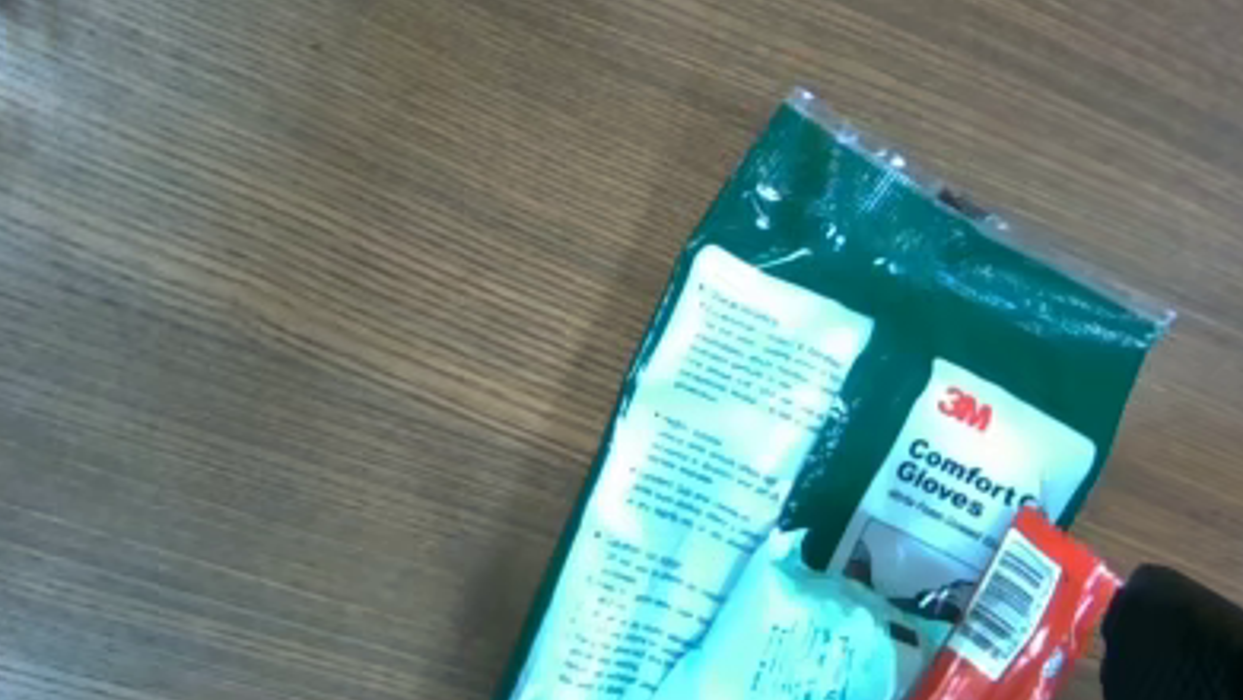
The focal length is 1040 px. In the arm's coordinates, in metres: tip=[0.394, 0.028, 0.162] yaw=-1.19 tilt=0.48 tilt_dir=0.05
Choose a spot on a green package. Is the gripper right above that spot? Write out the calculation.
Green package: at (879, 380)
Going straight down, the gripper lands at: (454, 395)
Gap right in the picture ~ 0.110 m
Gap up in the picture ~ 0.004 m
Picture right, in the arm's axes = (cos(yaw), sin(yaw)) = (cos(-1.19), sin(-1.19)) = (0.372, -0.928)
Picture up, in the arm's axes = (-sin(yaw), cos(yaw)) = (0.928, 0.372)
Move = gap right * picture right + gap up * picture up = 0.110 * (0.372, -0.928) + 0.004 * (0.928, 0.372) = (0.045, -0.101) m
Target = tip + move = (0.394, 0.028) + (0.045, -0.101) = (0.439, -0.073) m
Distance to move = sqrt(0.045**2 + (-0.101)**2) = 0.111 m
Lined up (within 0.02 m)? 0.111 >= 0.02, so no
